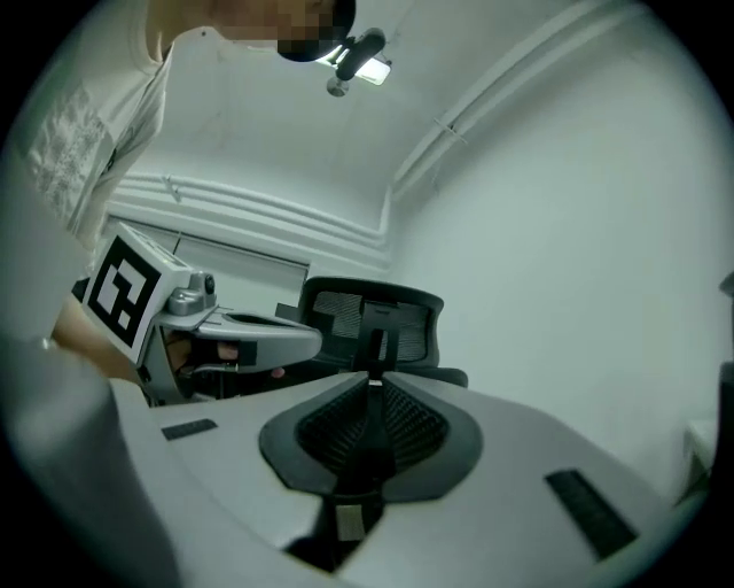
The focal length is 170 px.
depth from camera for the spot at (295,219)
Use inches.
72.8 inches
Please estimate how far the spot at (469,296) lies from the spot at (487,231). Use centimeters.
50.1 centimeters
